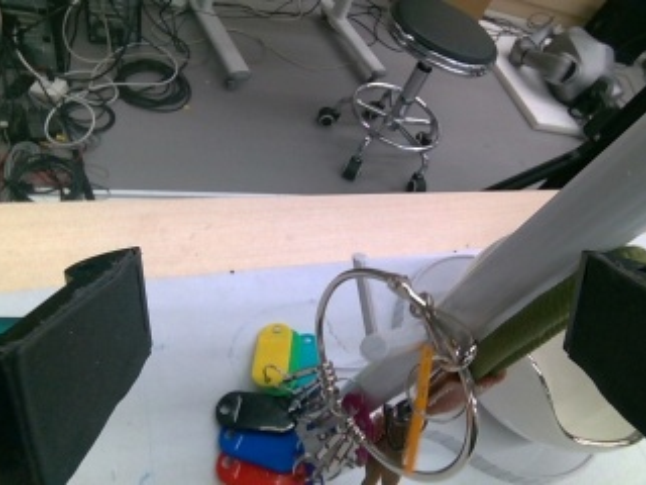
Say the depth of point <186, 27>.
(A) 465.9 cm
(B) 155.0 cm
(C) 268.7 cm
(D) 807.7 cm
B
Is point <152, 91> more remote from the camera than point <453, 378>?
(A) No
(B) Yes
B
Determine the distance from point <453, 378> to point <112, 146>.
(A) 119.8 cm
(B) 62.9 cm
A
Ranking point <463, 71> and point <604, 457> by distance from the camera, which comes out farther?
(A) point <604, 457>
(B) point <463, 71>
B
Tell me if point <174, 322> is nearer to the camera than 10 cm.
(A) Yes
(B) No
B
